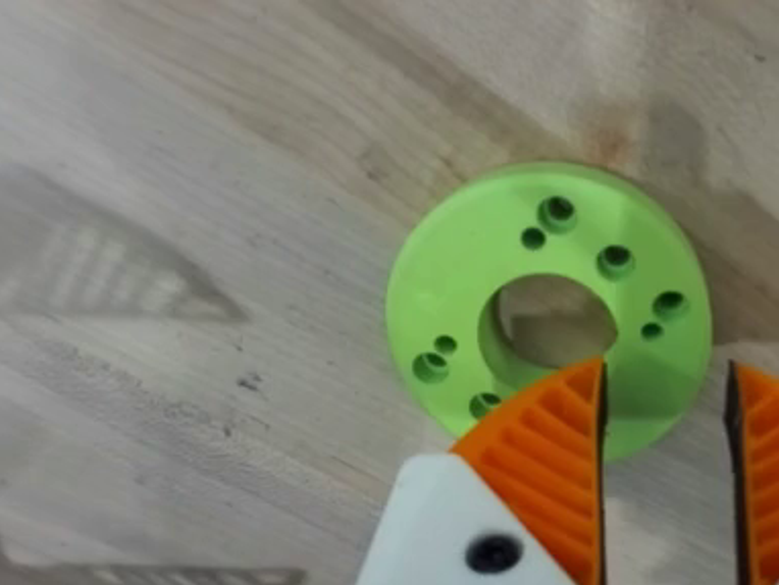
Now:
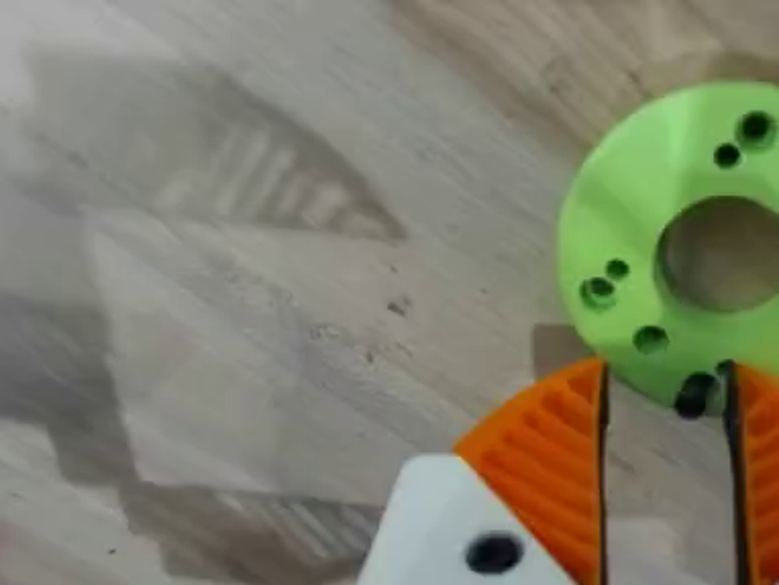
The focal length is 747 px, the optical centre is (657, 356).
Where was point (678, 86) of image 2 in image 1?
[488, 168]
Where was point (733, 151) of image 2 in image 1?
[538, 234]
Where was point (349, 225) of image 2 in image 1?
[189, 310]
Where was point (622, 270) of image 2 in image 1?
[451, 344]
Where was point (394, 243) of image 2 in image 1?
[236, 324]
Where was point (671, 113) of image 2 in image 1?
[475, 202]
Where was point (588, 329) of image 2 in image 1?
[428, 398]
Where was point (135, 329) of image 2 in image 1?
out of view
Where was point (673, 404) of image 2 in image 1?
hidden
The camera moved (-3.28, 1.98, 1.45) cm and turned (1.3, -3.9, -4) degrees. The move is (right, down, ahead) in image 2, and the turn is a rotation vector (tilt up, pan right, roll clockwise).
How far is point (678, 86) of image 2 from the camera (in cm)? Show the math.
Match in image 1: (488, 168)
Lens distortion: small
Without the rotation = (488, 168) rotated by (-1.3, 3.9, 4) degrees = (554, 179)
Parallax in x = 554 − 678 = -124 px
Pixels from centre = 554 − 657 = -103 px
Depth = (focal length × move right − pixels from centre × move ahead) / parallax = (747 × (-3.28) − (-103) × 1.45) / (-124) = (-2450.16 − (-149.35)) / (-124) = -2300.81 / (-124) = 18.6 cm
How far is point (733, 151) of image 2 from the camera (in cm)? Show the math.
Match in image 1: (538, 234)
Lens distortion: small
Without the rotation = (538, 234) rotated by (-1.3, 3.9, 4) degrees = (598, 246)
Parallax in x = 598 − 733 = -135 px
Pixels from centre = 598 − 657 = -59 px
Depth = (focal length × move right − pixels from centre × move ahead) / parallax = (747 × (-3.28) − (-59) × 1.45) / (-135) = (-2450.16 − (-85.55)) / (-135) = -2364.61 / (-135) = 17.5 cm
